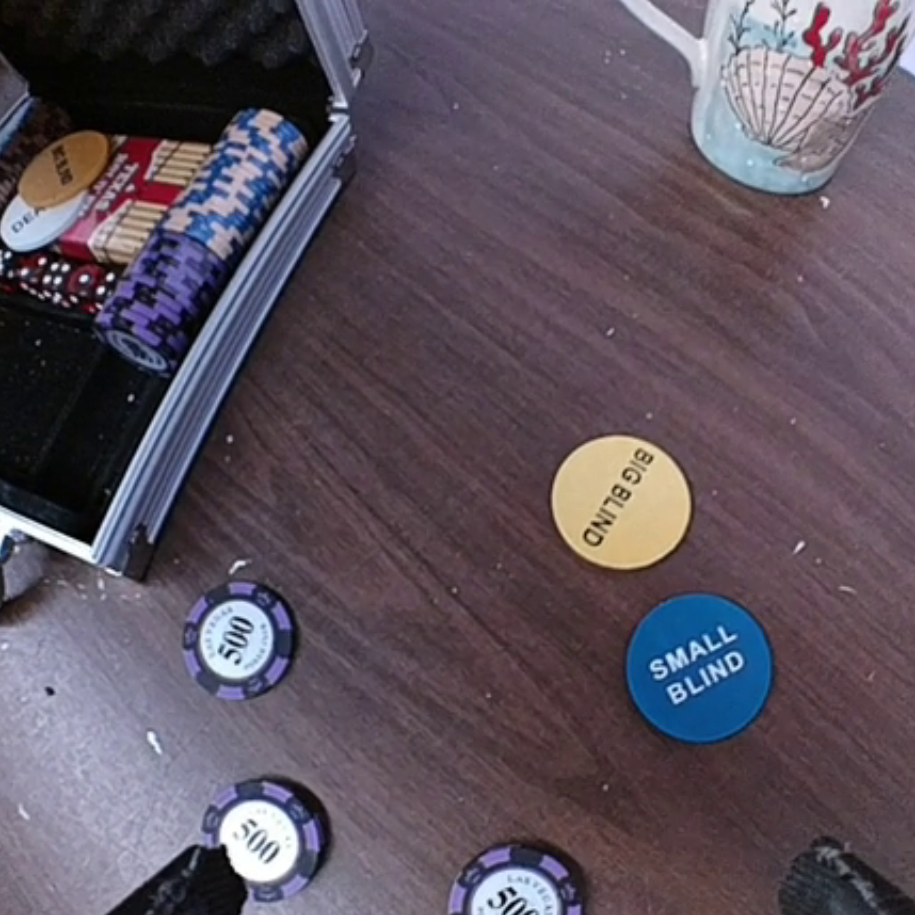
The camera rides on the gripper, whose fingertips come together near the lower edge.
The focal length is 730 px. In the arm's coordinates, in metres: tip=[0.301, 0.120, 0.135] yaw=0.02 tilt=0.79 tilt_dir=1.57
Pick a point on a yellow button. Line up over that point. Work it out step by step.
Yellow button: at (621, 493)
Where the gripper would land: (504, 833)
Gap right in the image ≈ 0.041 m
Gap up in the image ≈ 0.110 m
Image right, in the arm's axes = (cos(yaw), sin(yaw)) = (cos(0.02), sin(0.02)) = (1.000, 0.020)
Image up, in the arm's axes = (-sin(yaw), cos(yaw)) = (-0.020, 1.000)
Move = gap right · image right + gap up · image up = 0.041 · (1.000, 0.020) + 0.110 · (-0.020, 1.000) = (0.039, 0.111) m
New position = tip + move = (0.301, 0.120) + (0.039, 0.111) = (0.340, 0.231) m
Distance to move = √(0.039² + 0.111²) = 0.118 m
Already lined up (within 0.02 m)? 0.118 ≥ 0.02, so no
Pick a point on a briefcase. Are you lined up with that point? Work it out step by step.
Briefcase: at (24, 425)
Where the gripper would land: (504, 833)
Gap right in the image ≈ -0.194 m
Gap up in the image ≈ 0.144 m
Image right, in the arm's axes = (cos(yaw), sin(yaw)) = (cos(0.02), sin(0.02)) = (1.000, 0.020)
Image up, in the arm's axes = (-sin(yaw), cos(yaw)) = (-0.020, 1.000)
Move = gap right · image right + gap up · image up = -0.194 · (1.000, 0.020) + 0.144 · (-0.020, 1.000) = (-0.197, 0.140) m
New position = tip + move = (0.301, 0.120) + (-0.197, 0.140) = (0.104, 0.260) m
Distance to move = √((-0.197)² + 0.140²) = 0.242 m
Lined up (within 0.02 m)? 0.242 ≥ 0.02, so no
